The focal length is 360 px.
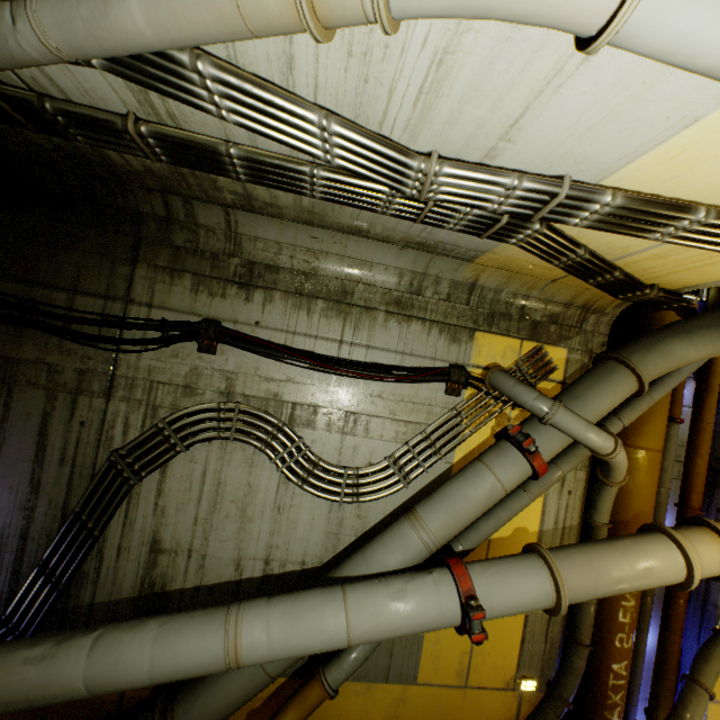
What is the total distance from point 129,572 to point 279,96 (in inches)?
191

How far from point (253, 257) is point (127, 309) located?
152 cm

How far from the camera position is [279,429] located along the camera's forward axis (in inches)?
167

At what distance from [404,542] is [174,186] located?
427 centimetres

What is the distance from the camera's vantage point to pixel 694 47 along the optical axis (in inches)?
44.7

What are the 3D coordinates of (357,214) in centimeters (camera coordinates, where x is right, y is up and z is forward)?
(-3, 139, 343)

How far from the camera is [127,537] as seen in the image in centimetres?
405

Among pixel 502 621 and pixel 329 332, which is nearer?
pixel 329 332

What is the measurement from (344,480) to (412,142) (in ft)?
11.5

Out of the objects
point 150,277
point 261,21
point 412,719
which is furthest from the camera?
point 412,719

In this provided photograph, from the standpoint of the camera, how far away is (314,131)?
2092 millimetres

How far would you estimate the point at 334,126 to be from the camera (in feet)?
6.66

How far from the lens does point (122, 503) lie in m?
4.02

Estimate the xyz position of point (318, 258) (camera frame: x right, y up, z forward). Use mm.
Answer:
(-490, 1215, 4297)

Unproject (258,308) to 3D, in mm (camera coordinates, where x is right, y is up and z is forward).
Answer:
(-1203, 605, 4254)

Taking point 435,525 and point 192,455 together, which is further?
point 192,455

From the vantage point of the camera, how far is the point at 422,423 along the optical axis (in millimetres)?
4516

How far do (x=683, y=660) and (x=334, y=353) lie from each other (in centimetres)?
701

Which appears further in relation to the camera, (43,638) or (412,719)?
(412,719)

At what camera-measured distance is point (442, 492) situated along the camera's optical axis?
395cm

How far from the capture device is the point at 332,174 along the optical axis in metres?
2.64

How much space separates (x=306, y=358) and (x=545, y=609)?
359 cm

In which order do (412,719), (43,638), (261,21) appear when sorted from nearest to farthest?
1. (261,21)
2. (43,638)
3. (412,719)
